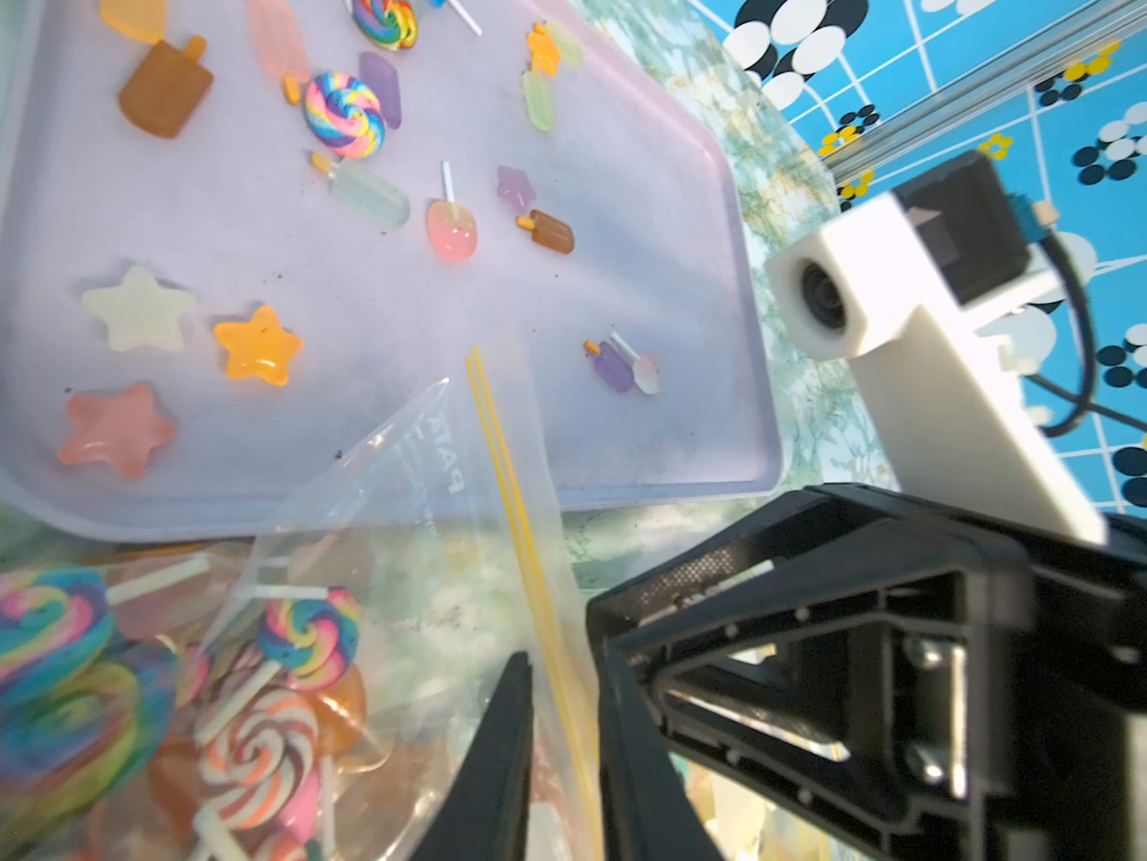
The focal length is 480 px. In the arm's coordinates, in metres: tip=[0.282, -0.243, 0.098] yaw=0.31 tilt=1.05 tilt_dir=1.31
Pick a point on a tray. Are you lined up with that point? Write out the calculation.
Tray: pixel (216, 207)
Where the gripper would land if lowered vertically: (370, 645)
Error right in the image ~ -0.067 m
Error up in the image ~ 0.119 m
Image right, in the arm's axes = (cos(yaw), sin(yaw)) = (cos(0.31), sin(0.31)) = (0.952, 0.305)
Image up, in the arm's axes = (-sin(yaw), cos(yaw)) = (-0.305, 0.952)
Move = error right * image right + error up * image up = -0.067 * (0.952, 0.305) + 0.119 * (-0.305, 0.952) = (-0.100, 0.093) m
New position = tip + move = (0.282, -0.243) + (-0.100, 0.093) = (0.182, -0.150) m
Length of the move = sqrt((-0.100)**2 + 0.093**2) = 0.137 m
Lined up (within 0.02 m)? 0.137 >= 0.02, so no
